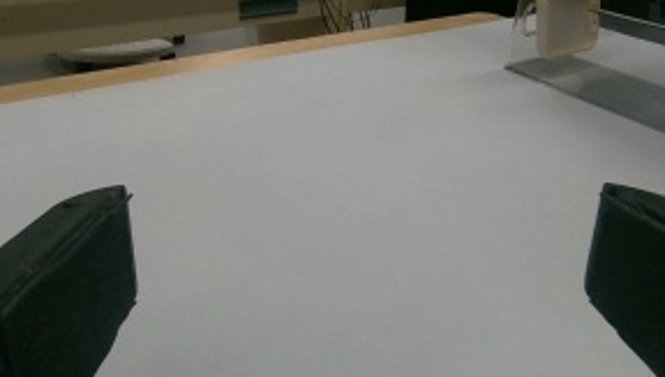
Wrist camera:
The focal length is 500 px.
nearer the camera? the surface at 372,301 or the surface at 162,19
the surface at 372,301

Which is nearest the camera out of the surface at 315,183 and the surface at 391,12?
the surface at 315,183

dist the surface at 315,183 to the surface at 77,126?
roughly 17.9 centimetres

What distance separates the surface at 79,230 from the camera?
roughly 7.5 centimetres

Find the depth of the surface at 77,126.
roughly 34.2 centimetres

How far off is the surface at 172,121 from whoever took this picture?
roughly 35.5 centimetres

